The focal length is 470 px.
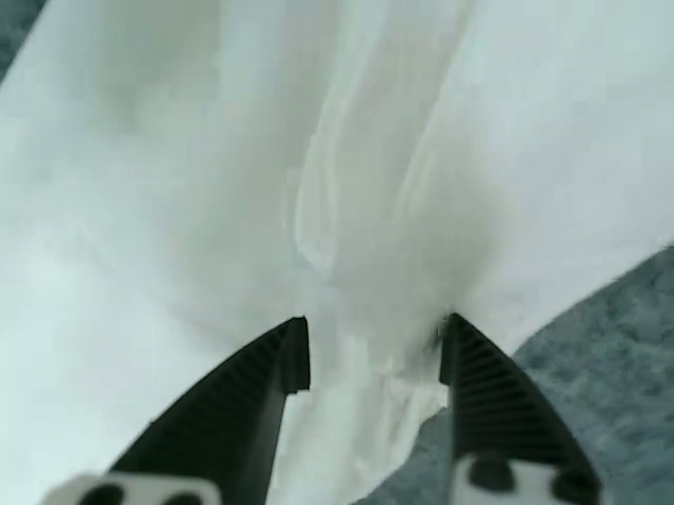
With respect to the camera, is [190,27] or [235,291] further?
[235,291]

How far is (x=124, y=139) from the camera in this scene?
11.5 centimetres

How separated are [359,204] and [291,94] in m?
0.031

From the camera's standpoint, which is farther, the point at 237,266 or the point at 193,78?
the point at 237,266

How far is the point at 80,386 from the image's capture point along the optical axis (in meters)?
0.148

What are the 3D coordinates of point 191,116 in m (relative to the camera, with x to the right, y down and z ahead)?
(-0.034, -0.032, 0.113)

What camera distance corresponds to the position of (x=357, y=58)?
108 millimetres

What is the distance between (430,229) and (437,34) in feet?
0.148

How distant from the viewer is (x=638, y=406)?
6.14 inches

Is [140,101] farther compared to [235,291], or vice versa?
[235,291]

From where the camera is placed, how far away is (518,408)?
92 mm

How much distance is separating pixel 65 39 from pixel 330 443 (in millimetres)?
130

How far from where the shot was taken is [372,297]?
128 mm

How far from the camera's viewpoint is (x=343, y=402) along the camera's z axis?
14.3 cm

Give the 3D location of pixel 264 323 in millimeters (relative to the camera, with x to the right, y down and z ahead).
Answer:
(-21, 21, 139)

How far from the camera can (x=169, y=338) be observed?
0.141 metres

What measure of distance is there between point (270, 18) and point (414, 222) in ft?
0.188

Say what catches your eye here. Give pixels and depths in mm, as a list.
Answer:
- white shirt (159, 210): 123 mm
